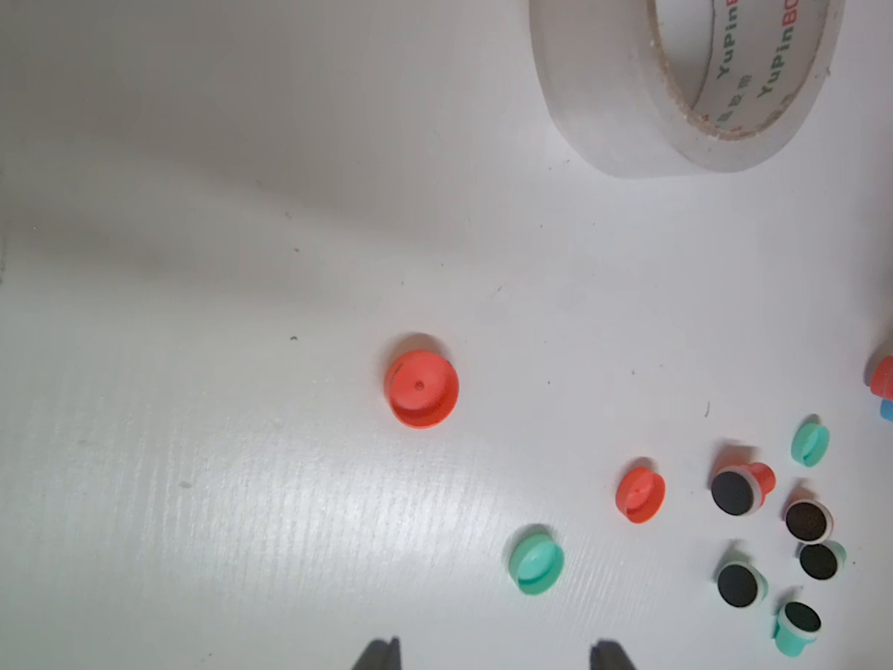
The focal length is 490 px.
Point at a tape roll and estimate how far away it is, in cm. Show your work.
Pixel: (625, 124)
Opposite edges: (535, 64), (831, 64)
Span in pixels = 831 - 535 = 296 px
True span ≈ 10.1 cm
Distance = focal length * true span / span in pixels = 490 * 10.1 / 296 = 16.7 cm
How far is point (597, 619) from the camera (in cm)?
26.6
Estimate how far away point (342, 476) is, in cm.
17.7
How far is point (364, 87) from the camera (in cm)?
14.7
